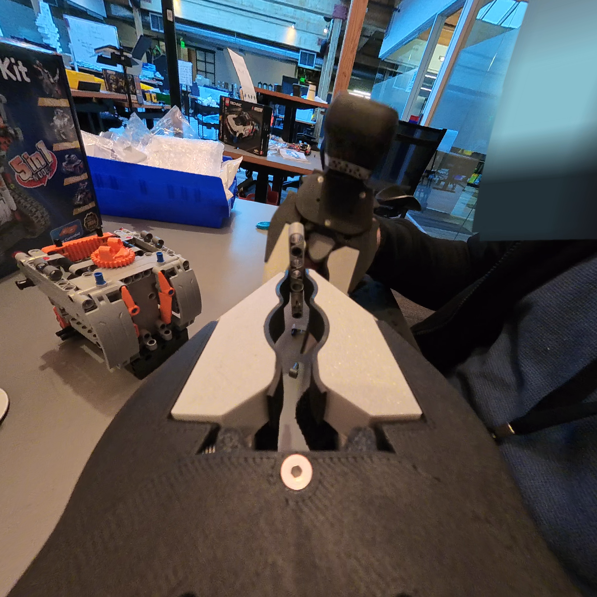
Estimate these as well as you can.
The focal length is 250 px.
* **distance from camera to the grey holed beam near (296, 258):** 122 millimetres.
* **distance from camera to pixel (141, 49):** 2438 millimetres.
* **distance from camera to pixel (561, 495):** 172 millimetres.
